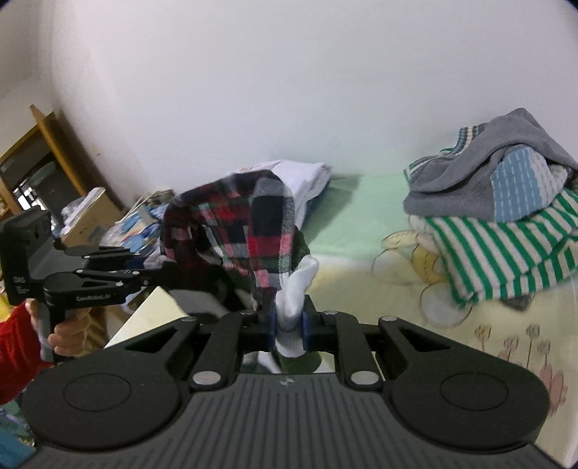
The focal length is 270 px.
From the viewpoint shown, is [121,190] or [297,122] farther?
[121,190]

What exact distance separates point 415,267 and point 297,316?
0.269m

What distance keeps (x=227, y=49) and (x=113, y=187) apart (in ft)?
5.829

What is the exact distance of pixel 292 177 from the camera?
50.0 centimetres

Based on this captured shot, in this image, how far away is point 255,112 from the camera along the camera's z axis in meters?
0.594

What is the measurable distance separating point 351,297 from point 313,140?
1.212 ft

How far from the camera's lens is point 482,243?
10.15 inches

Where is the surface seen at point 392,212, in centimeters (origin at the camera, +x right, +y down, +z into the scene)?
(17.6, -4.0, 43.8)

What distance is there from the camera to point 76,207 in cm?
125.5

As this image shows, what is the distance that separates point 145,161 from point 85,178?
126.1cm

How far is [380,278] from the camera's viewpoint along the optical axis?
0.349m

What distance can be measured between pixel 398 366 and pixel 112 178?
2.094 m

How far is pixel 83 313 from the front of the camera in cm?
23.5

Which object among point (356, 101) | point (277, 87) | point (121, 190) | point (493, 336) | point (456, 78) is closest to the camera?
point (493, 336)

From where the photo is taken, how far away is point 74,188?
1556 mm

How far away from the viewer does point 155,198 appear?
3.862ft

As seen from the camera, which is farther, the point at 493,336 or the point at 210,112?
the point at 210,112

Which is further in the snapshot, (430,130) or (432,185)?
(430,130)

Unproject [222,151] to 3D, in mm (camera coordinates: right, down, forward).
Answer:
(-201, -254, 769)

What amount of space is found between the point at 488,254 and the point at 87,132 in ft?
6.839

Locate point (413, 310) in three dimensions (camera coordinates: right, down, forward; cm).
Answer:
(14.8, 8.9, 28.9)

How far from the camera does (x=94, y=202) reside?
117.2 cm

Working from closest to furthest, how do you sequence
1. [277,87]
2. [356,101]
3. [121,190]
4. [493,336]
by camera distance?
[493,336]
[356,101]
[277,87]
[121,190]
